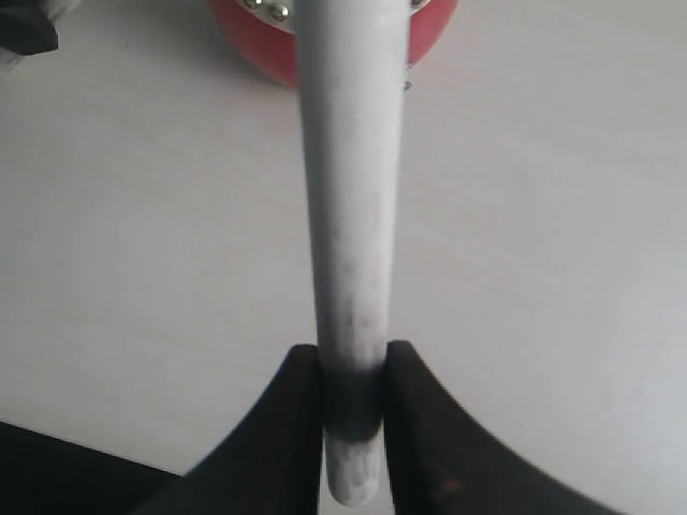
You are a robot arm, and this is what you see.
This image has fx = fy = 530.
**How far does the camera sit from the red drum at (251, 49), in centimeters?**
Approximately 26 centimeters.

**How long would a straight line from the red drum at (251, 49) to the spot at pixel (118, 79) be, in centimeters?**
12 centimeters or so.

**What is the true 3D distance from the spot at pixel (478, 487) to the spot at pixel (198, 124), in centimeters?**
My estimate is 30 centimeters.

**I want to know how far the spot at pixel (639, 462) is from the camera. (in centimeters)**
Around 34 centimeters.

